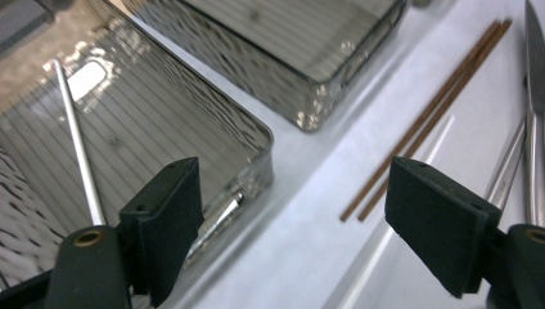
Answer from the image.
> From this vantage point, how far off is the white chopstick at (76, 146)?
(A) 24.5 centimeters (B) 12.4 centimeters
A
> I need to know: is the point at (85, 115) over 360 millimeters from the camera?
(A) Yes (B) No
B
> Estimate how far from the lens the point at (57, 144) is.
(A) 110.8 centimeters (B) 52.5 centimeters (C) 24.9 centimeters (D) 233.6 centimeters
C
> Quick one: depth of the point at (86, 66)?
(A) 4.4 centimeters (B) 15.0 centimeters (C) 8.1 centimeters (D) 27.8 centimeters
D
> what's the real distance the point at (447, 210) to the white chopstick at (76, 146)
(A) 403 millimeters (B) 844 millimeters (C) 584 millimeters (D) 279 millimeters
D
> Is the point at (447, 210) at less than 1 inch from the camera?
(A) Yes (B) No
B
